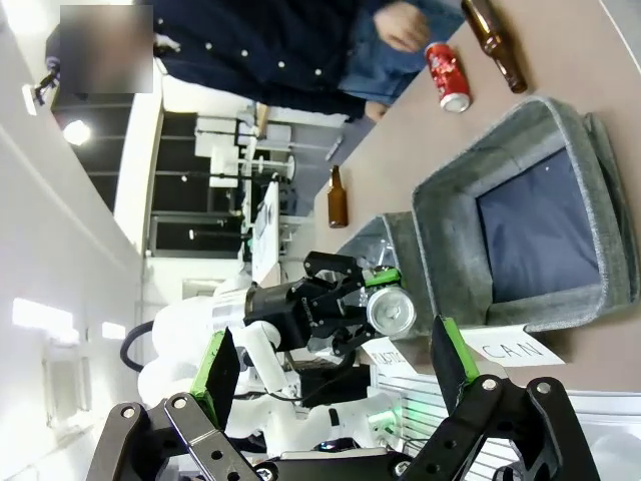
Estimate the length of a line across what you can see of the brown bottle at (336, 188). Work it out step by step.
Physical size ≈ 19.4 cm
Endpoints: (335, 165), (339, 227)
Apparent size = √((339 - 335)² + (227 - 165)²) = 62 px
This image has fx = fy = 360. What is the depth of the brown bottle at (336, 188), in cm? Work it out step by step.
Distance from the camera = focal length · physical size / apparent size = 360 · 19.4 / 62 = 112.6 cm
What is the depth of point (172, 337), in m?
0.480
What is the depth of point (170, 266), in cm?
498.6
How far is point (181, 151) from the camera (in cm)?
522.2
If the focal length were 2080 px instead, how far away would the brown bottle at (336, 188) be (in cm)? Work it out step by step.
Distance from the camera = focal length · physical size / apparent size = 2080 · 19.4 / 62 = 650.8 cm
